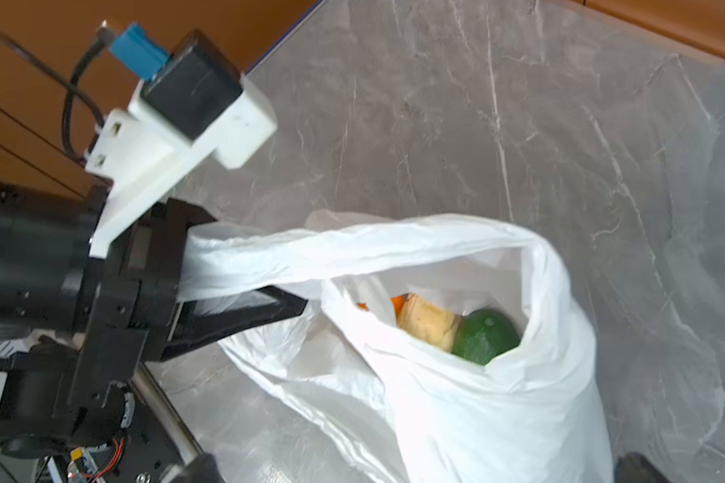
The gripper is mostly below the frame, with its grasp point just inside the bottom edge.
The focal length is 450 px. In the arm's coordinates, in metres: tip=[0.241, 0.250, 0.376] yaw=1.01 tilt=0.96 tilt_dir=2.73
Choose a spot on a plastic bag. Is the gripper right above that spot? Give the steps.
Plastic bag: at (482, 447)
Going straight down, the gripper lands at: (472, 469)
Gap right in the picture ≈ 0.006 m
Gap up in the picture ≈ 0.009 m
Picture right, in the arm's axes = (cos(yaw), sin(yaw)) = (cos(1.01), sin(1.01)) = (0.532, 0.847)
Picture up, in the arm's axes = (-sin(yaw), cos(yaw)) = (-0.847, 0.532)
Move = gap right · picture right + gap up · picture up = 0.006 · (0.532, 0.847) + 0.009 · (-0.847, 0.532) = (-0.004, 0.010) m
New position = tip + move = (0.241, 0.250) + (-0.004, 0.010) = (0.237, 0.260) m
Length of the move = √((-0.004)² + 0.010²) = 0.011 m
Lined up (within 0.02 m)? 0.011 < 0.02, so yes
